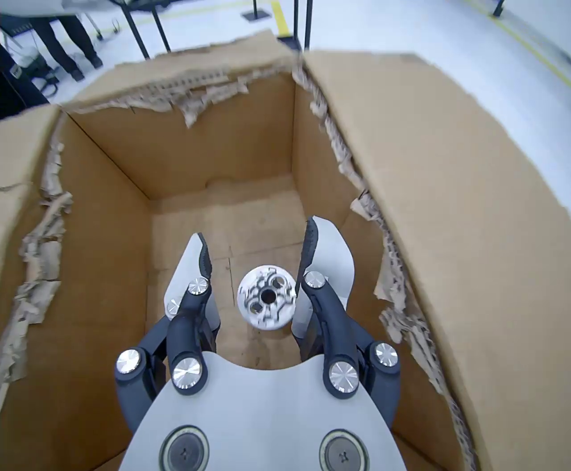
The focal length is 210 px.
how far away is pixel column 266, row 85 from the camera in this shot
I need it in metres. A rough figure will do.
0.20

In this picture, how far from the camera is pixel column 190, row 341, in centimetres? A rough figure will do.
7

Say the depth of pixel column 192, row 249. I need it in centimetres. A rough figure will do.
11

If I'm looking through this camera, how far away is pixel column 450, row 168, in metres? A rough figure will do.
0.12

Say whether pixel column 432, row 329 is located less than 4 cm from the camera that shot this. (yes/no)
No

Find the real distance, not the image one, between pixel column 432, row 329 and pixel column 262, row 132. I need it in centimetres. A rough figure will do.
24

